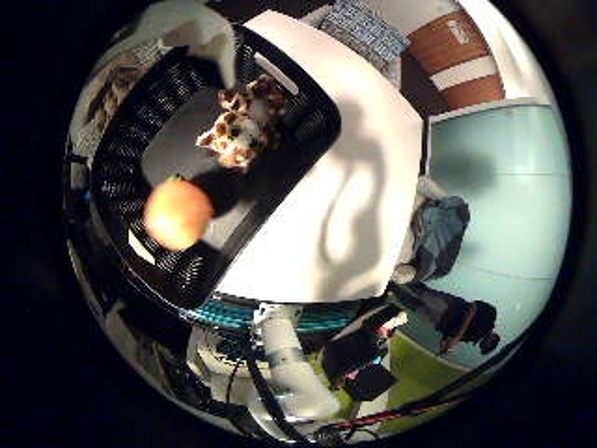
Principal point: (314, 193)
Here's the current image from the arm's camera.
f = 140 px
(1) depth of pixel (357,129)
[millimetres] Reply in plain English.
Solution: The estimated depth of pixel (357,129) from the camera is 360 millimetres.
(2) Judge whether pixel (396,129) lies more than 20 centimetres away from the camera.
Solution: Yes.
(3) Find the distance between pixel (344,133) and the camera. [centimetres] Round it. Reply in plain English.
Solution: The distance from the camera to pixel (344,133) is 34 centimetres.
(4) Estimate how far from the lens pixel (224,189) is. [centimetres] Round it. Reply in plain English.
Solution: In camera coordinates, pixel (224,189) has a depth of 23 centimetres.
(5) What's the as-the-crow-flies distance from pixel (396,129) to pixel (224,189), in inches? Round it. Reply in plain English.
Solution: Pixel (396,129) and pixel (224,189) sit about 21 inches from each other.
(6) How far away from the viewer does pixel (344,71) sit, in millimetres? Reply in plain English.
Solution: The distance from the camera to pixel (344,71) is 343 millimetres.
